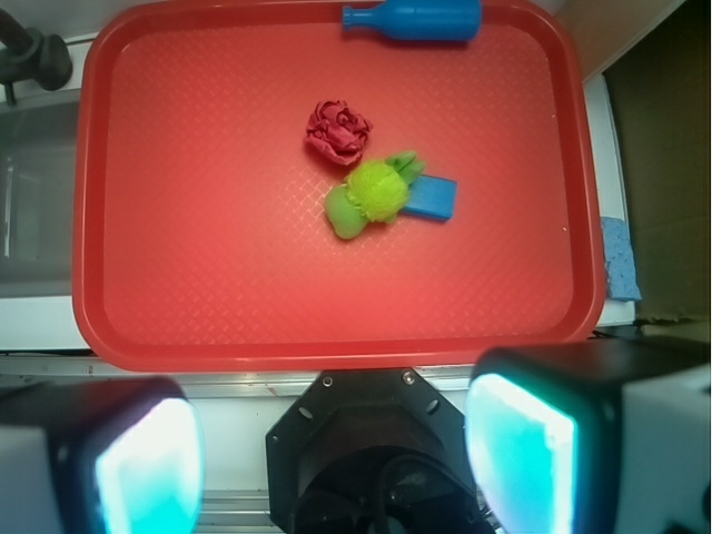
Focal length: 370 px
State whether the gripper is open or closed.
The gripper is open.
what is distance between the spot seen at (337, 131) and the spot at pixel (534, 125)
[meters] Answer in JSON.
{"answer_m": 0.173}
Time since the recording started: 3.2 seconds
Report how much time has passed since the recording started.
3.2 seconds
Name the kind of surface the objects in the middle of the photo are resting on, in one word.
Tray
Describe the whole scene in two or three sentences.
A red tray holds a crumpled red item that looks like a flower, a green toy-like object, a blue rectangular block and a blue bottle near its top edge. Two gripper fingers with bright, glowing cyan surfaces are at the bottom of the view, with a dark mount between them. Around the tray are a grey bin on the left and a brown cardboard-like area on the right.
